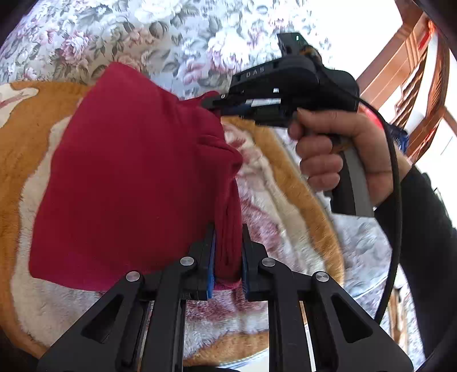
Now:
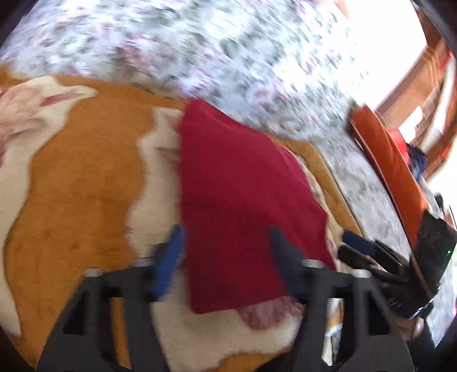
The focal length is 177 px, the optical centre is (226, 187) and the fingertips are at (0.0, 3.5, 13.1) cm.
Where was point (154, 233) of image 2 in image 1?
[36, 200]
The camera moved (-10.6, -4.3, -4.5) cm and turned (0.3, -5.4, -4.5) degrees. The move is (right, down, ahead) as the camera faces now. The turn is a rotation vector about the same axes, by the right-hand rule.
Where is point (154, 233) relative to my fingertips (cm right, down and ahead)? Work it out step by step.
Match in image 1: (36, 200)
Lens distortion: too large to triangulate
Depth ≈ 15.4 cm
Right of the camera ≈ -6.8 cm
Down from the camera ≈ 4.3 cm
Offset = (right, down, depth) − fingertips = (-6.8, 4.3, 15.4) − (0.0, 3.5, 13.1) = (-6.8, 0.8, 2.3) cm
Between the fingers? no
